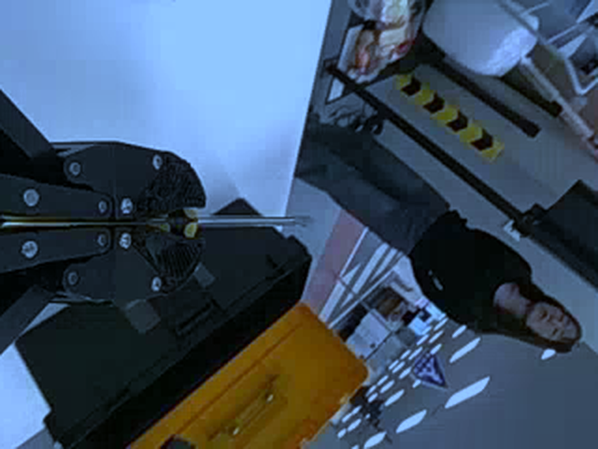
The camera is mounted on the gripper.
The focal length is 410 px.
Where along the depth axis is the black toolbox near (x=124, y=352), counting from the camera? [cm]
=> Approx. 48.3 centimeters
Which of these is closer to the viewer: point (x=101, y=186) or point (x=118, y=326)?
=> Point (x=101, y=186)
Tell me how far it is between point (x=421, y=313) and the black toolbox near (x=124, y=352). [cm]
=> Approx. 938.3 centimeters
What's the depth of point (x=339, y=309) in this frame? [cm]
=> Approx. 705.4 centimeters
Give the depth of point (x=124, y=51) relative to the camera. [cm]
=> Approx. 33.8 centimeters
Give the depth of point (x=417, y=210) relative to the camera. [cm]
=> Approx. 177.5 centimeters
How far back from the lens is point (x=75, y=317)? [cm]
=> Approx. 50.6 centimeters
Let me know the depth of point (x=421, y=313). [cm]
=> Approx. 915.5 centimeters
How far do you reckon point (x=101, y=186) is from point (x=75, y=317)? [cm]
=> Approx. 44.1 centimeters
